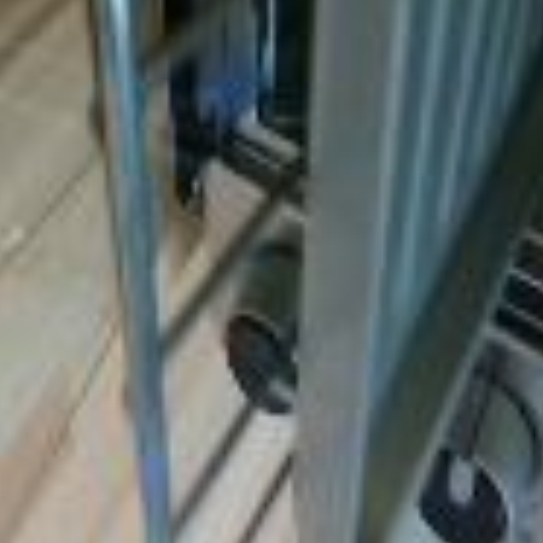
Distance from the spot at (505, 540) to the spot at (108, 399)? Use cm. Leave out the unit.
13.7
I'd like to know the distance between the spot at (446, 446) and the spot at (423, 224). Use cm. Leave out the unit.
8.4
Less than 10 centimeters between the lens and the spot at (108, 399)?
No
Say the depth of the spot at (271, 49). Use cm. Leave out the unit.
23.3
